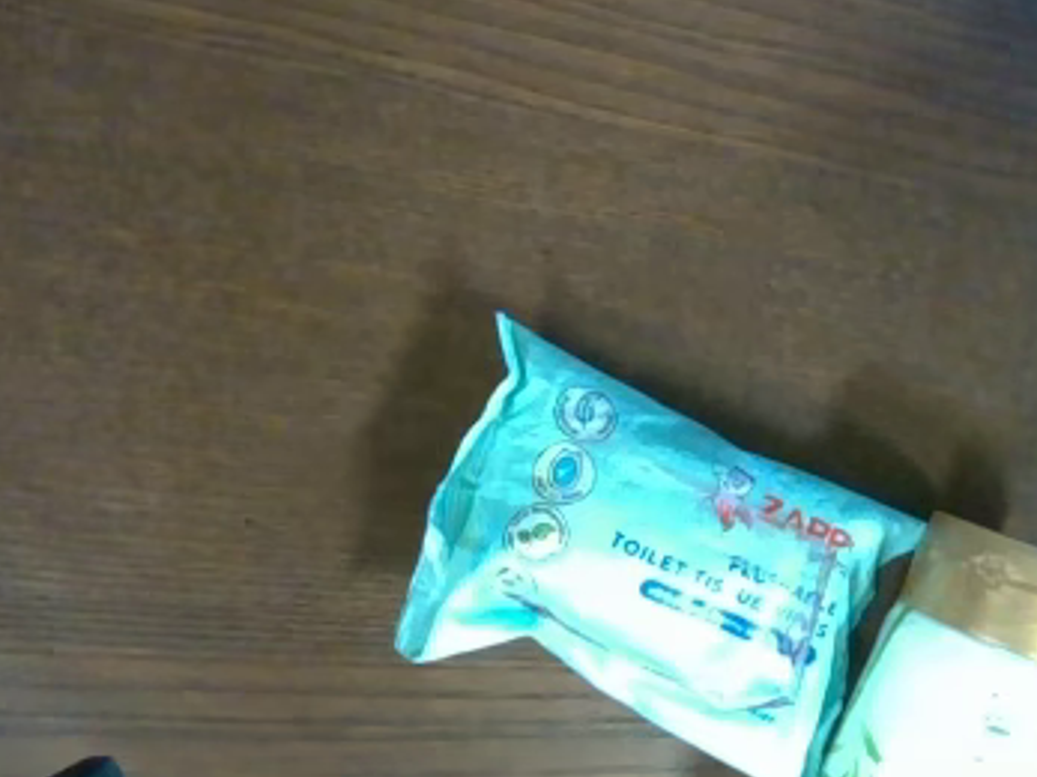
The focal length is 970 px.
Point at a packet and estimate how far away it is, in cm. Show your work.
Position in the image: (632, 542)
Edges: (445, 481), (845, 654)
Size in the image = sqrt((845 - 445)^2 + (654 - 481)^2) = 436 px
Real size: about 10.4 cm
Depth = focal length * real size / size in the image = 970 * 10.4 / 436 = 23.1 cm
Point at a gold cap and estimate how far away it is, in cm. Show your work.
Position in the image: (990, 584)
Edges: (991, 642), (1025, 546)
Size in the image = sqrt((1025 - 991)^2 + (642 - 546)^2) = 102 px
Real size: about 2.4 cm
Depth = focal length * real size / size in the image = 970 * 2.4 / 102 = 22.8 cm
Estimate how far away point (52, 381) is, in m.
0.223
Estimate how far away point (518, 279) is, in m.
0.242
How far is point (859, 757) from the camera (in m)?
0.236
